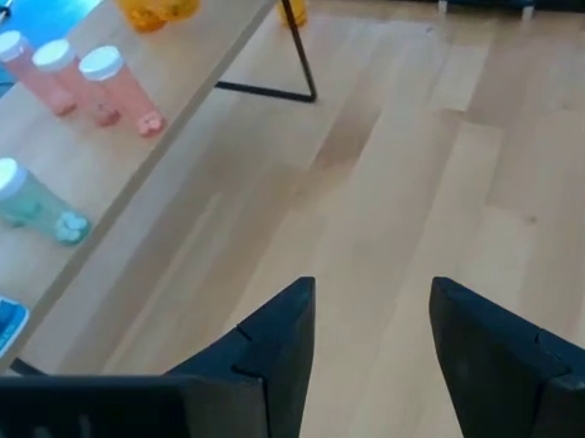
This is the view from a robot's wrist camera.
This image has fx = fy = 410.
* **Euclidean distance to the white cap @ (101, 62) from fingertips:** 0.252 m
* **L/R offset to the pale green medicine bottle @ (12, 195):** left by 0.188 m
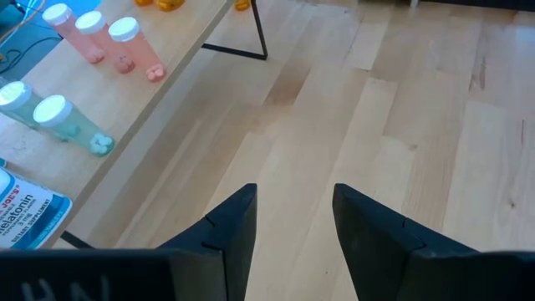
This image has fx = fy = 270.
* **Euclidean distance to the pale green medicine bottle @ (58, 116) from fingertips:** 0.204 m
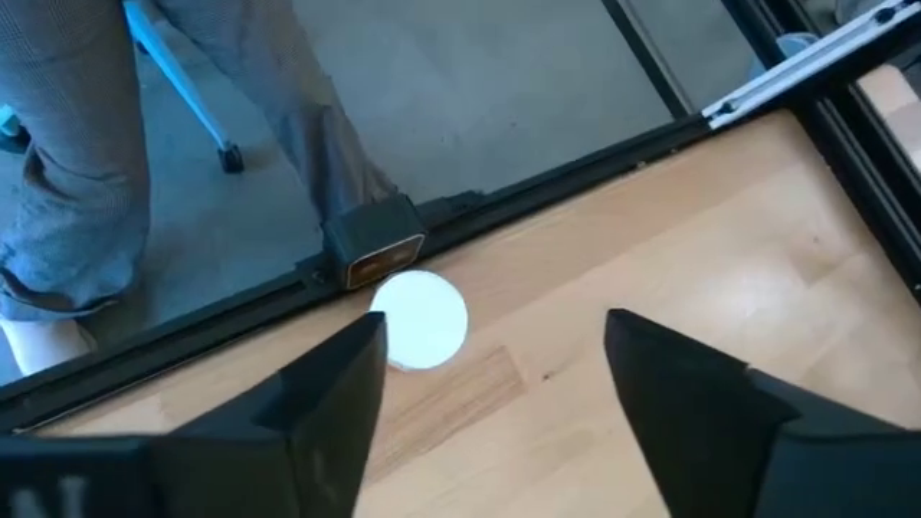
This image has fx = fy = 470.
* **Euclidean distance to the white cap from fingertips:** 0.116 m
